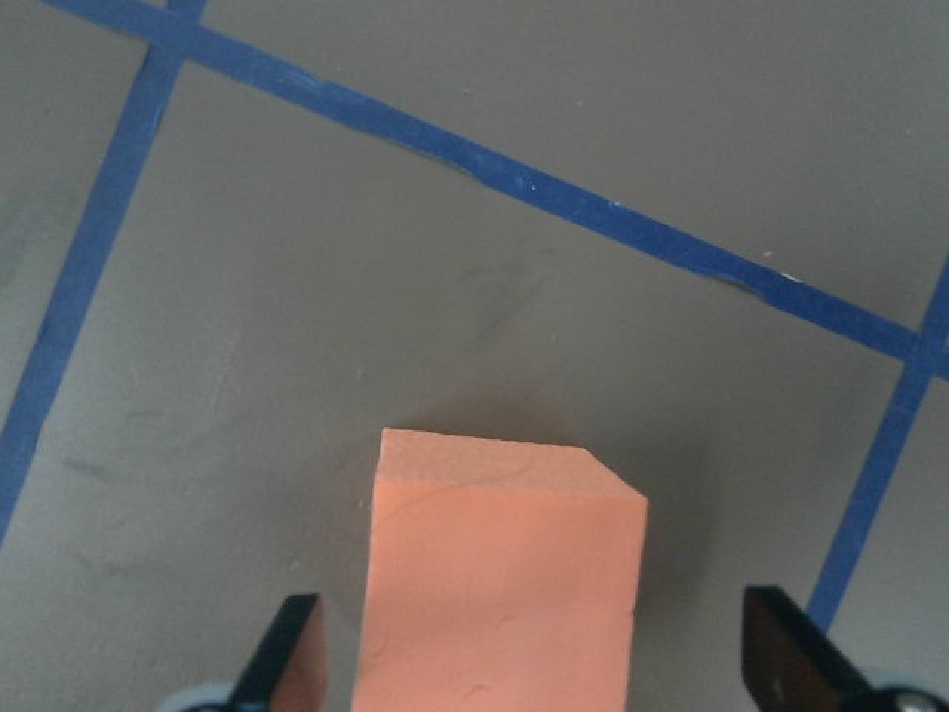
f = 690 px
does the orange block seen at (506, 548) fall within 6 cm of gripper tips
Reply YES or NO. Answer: YES
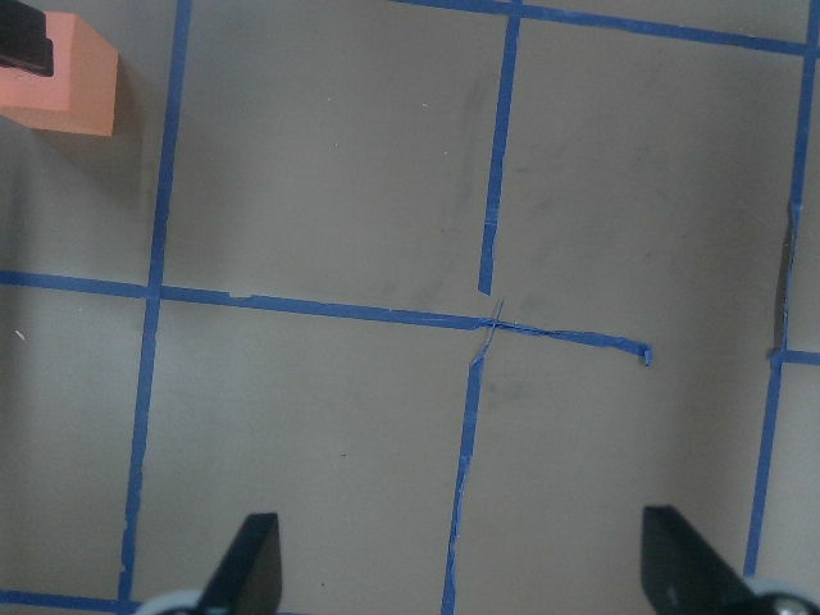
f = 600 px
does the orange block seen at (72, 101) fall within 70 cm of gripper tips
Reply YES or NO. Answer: YES
